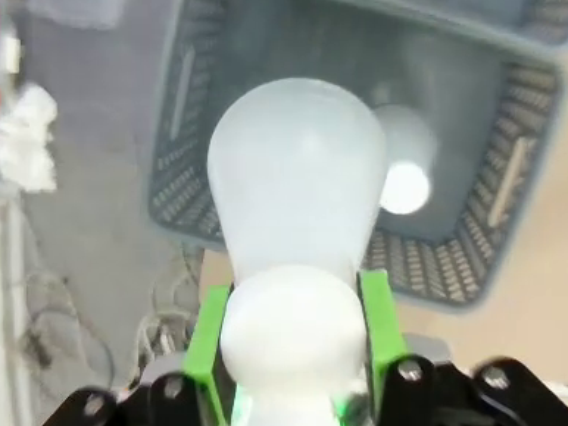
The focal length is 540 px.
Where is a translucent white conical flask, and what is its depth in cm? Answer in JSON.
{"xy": [296, 159], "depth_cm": 18.4}
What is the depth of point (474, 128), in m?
0.493
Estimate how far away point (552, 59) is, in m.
0.349
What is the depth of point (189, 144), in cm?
51.6
